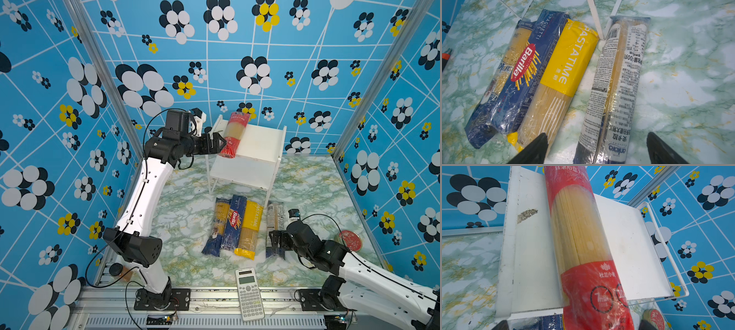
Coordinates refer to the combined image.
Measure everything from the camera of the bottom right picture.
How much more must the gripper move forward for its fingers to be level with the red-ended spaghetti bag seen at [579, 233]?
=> Close to 8.0 cm.
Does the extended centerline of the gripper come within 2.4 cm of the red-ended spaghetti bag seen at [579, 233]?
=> No.
